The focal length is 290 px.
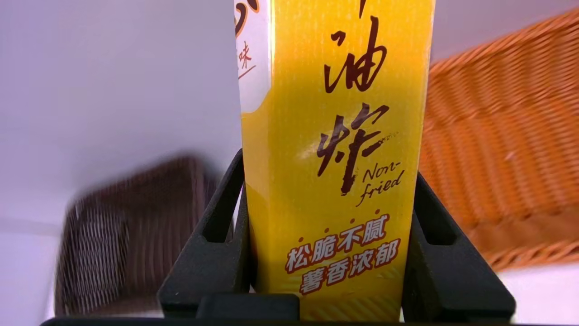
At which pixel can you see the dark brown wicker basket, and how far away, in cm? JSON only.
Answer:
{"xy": [131, 236], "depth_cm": 53.8}

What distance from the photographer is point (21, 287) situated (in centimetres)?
59.0

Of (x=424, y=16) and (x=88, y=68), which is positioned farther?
(x=88, y=68)

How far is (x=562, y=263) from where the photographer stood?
211 millimetres

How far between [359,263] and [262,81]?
57 millimetres

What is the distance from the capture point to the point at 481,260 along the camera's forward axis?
7.9cm

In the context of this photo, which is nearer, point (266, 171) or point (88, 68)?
point (266, 171)

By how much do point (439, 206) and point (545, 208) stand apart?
10.84 inches

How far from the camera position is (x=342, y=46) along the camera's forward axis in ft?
0.224

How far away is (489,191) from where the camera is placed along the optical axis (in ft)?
1.030

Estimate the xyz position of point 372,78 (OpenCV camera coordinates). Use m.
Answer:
(0.020, -0.021, 0.072)

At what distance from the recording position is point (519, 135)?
0.321 metres

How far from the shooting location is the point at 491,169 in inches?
12.65

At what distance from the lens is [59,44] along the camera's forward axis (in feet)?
0.748

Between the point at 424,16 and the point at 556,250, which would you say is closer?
the point at 424,16

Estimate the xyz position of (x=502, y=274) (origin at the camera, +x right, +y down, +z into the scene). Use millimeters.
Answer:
(212, 110, 292)

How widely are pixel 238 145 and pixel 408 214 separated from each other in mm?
342

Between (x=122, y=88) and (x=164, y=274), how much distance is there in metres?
0.325
